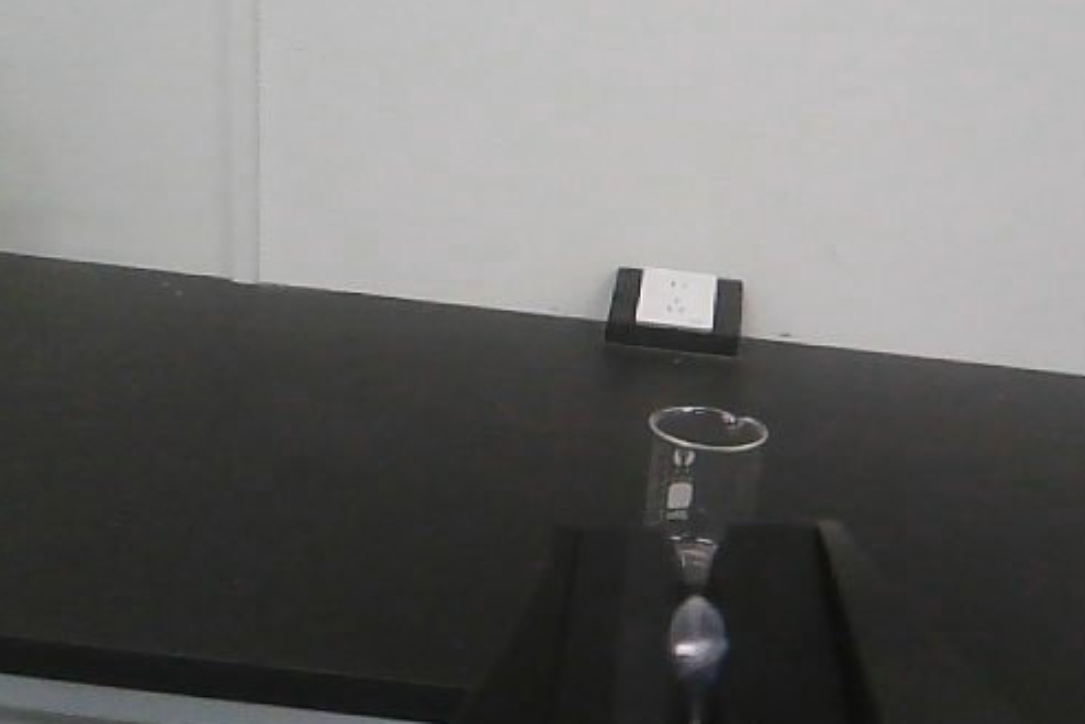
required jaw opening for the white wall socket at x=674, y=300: 8 cm
